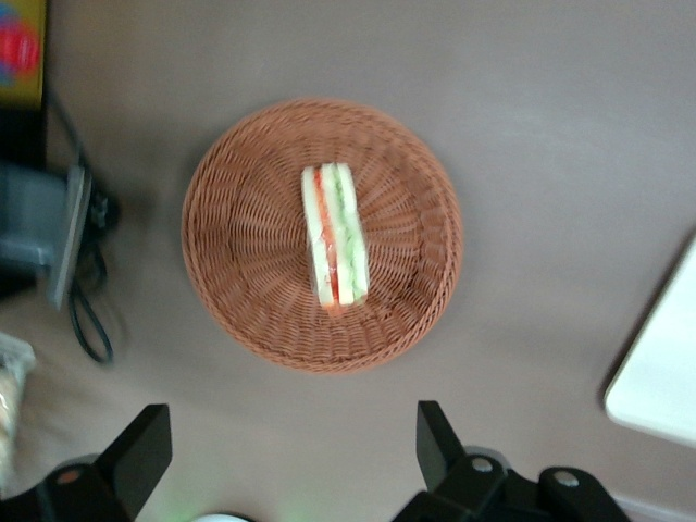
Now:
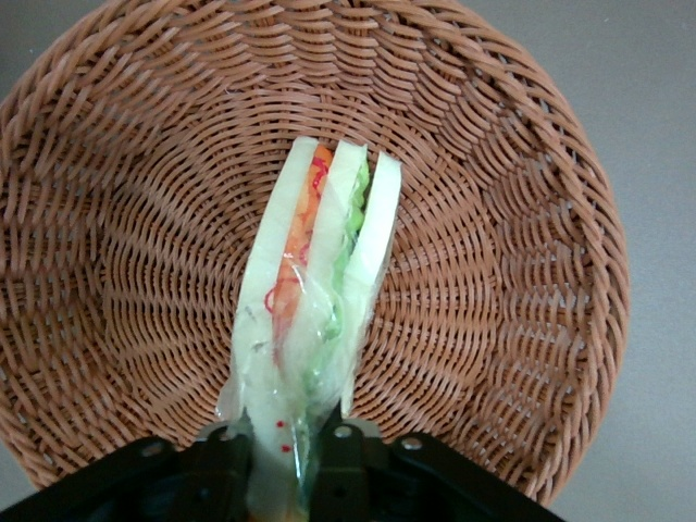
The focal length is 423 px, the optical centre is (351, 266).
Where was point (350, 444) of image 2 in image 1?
on the gripper
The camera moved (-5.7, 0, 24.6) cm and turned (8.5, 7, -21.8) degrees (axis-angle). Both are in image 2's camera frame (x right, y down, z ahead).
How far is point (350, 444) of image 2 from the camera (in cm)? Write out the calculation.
Same point in image 1: it moves with the camera, so can't triangulate
Depth by eye ≈ 11.4 cm
